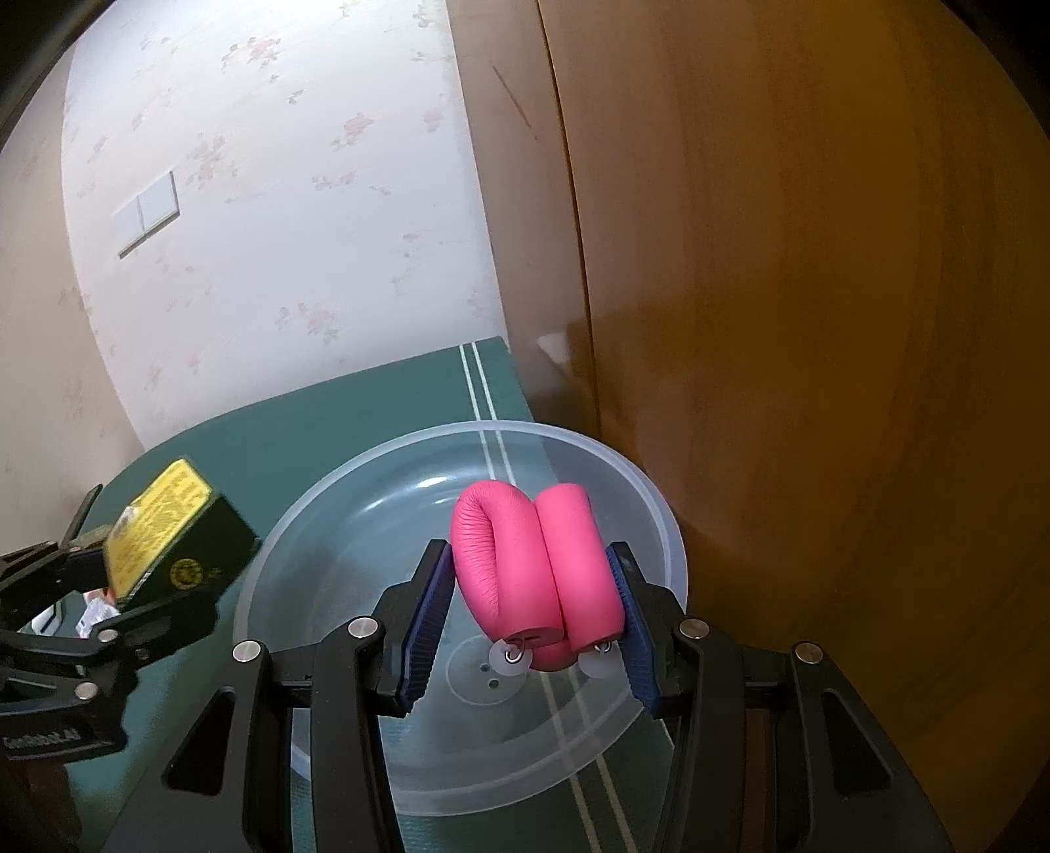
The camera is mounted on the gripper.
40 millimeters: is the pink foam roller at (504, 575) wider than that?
no
